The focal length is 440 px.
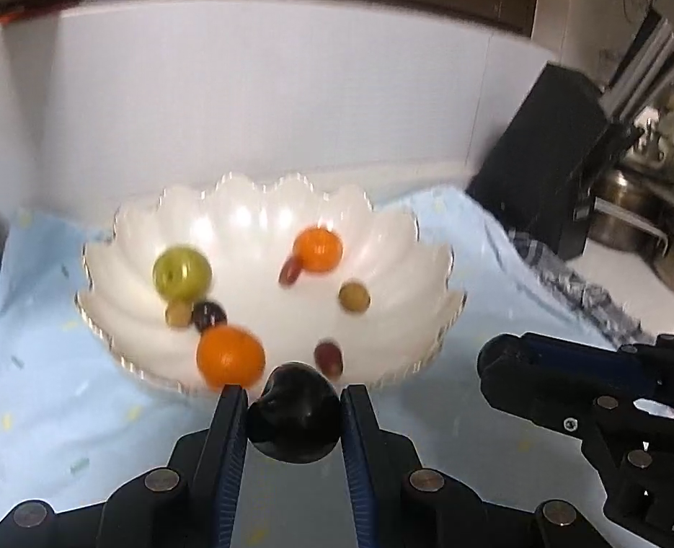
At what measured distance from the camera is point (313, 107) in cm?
44.0

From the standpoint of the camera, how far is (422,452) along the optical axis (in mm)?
270

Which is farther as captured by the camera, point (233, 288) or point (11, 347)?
point (233, 288)

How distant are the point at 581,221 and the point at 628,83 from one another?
0.625 ft

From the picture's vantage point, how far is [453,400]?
0.309 meters

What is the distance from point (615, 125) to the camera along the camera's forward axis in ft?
1.269

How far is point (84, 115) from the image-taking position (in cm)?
32.1

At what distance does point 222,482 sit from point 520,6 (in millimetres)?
757

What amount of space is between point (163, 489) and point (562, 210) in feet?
1.673

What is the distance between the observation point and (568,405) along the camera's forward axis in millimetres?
120

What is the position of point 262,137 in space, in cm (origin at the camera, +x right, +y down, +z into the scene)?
(-7.4, -13.9, 42.9)

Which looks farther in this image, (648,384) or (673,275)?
(673,275)

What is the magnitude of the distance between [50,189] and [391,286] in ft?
1.052

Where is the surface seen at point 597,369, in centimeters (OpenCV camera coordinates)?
(9.5, 3.3, 13.8)

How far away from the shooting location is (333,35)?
1.320ft

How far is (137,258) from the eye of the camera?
0.344m

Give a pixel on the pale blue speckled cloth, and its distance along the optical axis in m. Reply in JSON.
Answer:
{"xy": [68, 422], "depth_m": 0.241}

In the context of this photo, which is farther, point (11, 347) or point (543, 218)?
point (543, 218)
